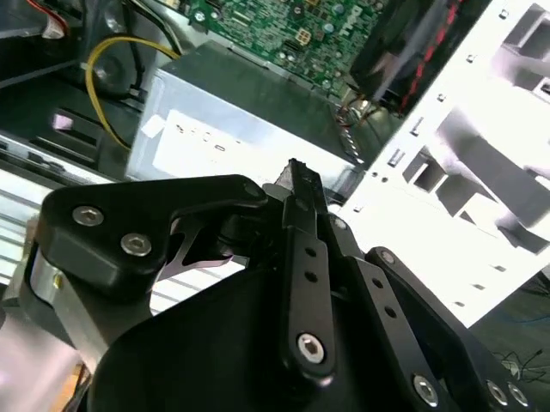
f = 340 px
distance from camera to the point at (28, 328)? ~40.5 cm
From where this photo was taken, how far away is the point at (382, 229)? ~43.5 cm
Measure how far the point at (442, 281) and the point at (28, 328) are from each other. ~54.0 cm
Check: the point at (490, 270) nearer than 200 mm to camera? No
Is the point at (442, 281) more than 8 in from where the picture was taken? Yes
